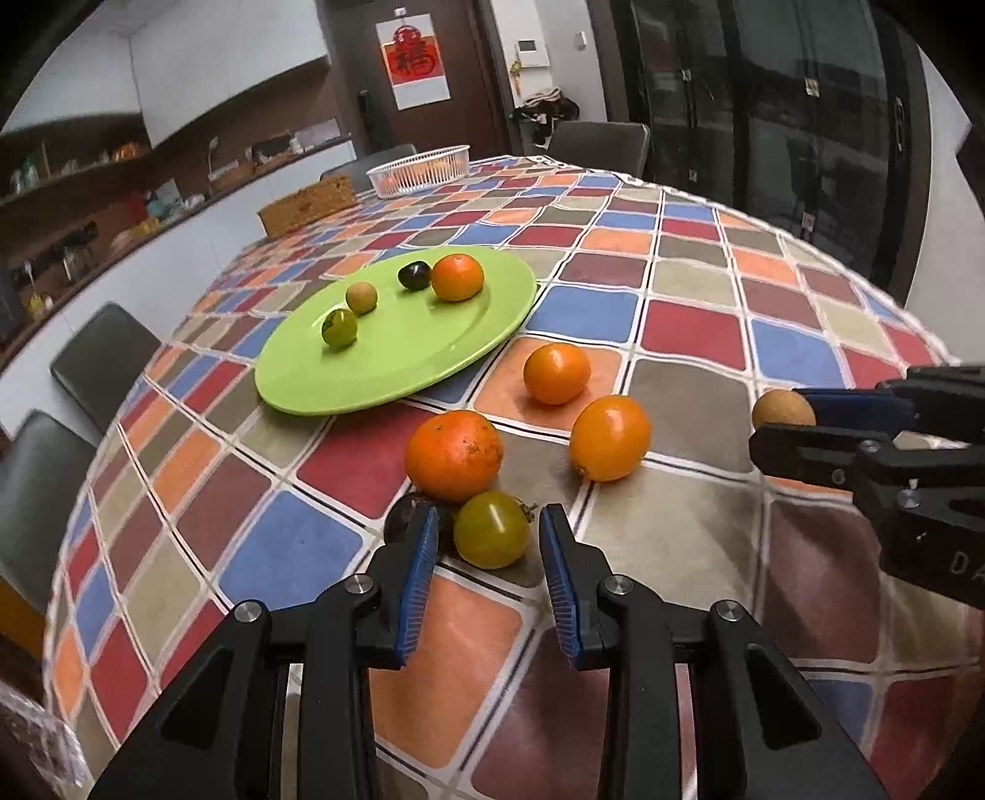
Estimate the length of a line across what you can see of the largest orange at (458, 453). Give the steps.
Actual size ≈ 3.9 cm
Opposite edges: (411, 480), (497, 432)
Apparent size = √((497 − 411)² + (480 − 432)²) = 98 px
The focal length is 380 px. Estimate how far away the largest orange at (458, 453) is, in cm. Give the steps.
Depth = focal length × actual size ÷ apparent size = 380 × 3.9 ÷ 98 = 15.1 cm
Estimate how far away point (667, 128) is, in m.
1.249
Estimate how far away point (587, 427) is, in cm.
14.4
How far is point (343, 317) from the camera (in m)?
0.253
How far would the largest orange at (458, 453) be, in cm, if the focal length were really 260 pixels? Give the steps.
Depth = focal length × actual size ÷ apparent size = 260 × 3.9 ÷ 98 = 10.3 cm
